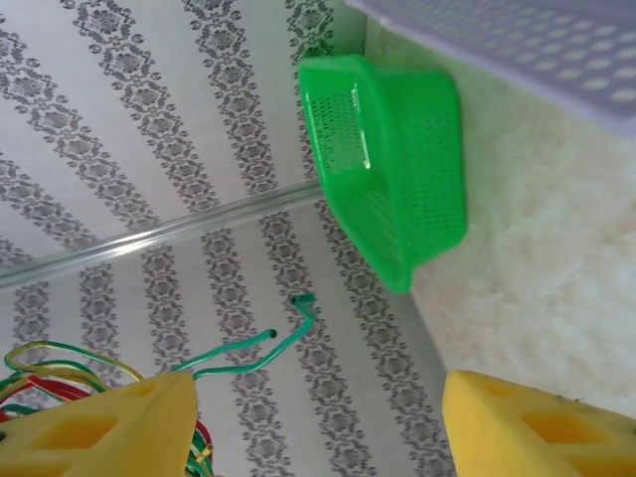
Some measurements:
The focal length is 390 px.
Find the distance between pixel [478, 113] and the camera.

Somewhere near 14.2 inches.

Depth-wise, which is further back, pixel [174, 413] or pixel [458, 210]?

Looks like pixel [458, 210].

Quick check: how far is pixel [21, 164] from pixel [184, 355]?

17.0 inches

